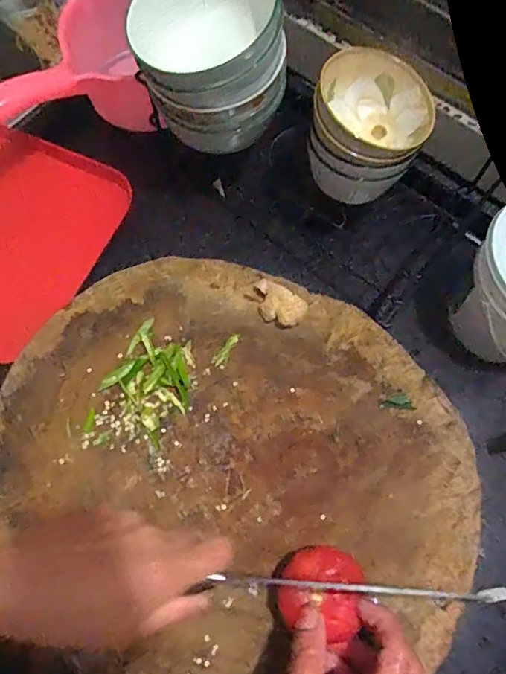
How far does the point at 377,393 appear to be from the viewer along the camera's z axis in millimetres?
453

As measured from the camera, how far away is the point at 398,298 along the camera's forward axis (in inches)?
22.06

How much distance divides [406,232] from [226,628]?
41.9cm

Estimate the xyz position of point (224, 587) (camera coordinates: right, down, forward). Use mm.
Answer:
(-23, 198, 393)

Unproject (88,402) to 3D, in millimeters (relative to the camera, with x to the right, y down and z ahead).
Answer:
(-148, 59, 448)

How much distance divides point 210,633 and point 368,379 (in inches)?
9.72

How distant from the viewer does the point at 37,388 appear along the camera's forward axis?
45.2 centimetres

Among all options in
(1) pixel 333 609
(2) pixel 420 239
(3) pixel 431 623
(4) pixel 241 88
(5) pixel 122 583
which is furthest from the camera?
(2) pixel 420 239

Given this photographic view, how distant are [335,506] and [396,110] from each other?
38.0 centimetres

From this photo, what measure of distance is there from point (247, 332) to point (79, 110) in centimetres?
37.3

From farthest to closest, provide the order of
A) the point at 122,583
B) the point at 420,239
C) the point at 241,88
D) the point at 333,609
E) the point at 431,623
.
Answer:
1. the point at 420,239
2. the point at 241,88
3. the point at 431,623
4. the point at 333,609
5. the point at 122,583

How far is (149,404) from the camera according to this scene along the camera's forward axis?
1.465 feet

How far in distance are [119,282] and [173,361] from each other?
10.2 cm

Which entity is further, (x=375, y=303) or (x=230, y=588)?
(x=375, y=303)

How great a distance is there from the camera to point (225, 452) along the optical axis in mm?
436

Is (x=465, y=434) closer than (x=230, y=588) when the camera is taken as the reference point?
No

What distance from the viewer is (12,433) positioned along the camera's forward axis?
44.0cm

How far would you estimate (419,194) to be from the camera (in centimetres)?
52.6

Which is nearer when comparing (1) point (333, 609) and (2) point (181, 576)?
(2) point (181, 576)

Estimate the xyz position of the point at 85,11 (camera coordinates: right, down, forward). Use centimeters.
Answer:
(-20.1, -39.2, 59.9)

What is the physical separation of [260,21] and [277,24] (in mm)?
21

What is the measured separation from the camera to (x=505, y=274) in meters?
0.441

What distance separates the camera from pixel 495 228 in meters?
0.443
